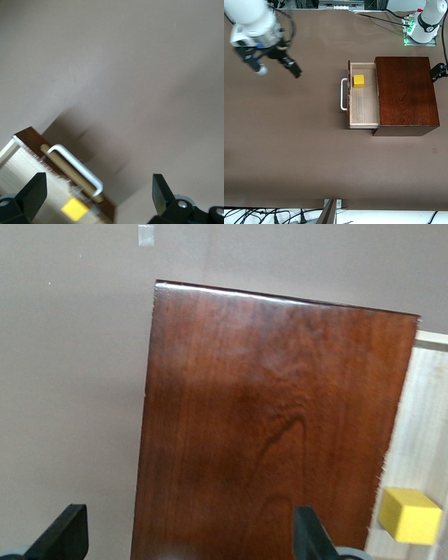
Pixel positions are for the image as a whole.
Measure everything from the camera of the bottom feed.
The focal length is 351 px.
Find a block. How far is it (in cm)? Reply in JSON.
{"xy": [410, 514], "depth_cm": 42.0}
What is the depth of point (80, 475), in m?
0.595
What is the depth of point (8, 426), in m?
0.580
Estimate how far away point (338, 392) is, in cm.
34.6
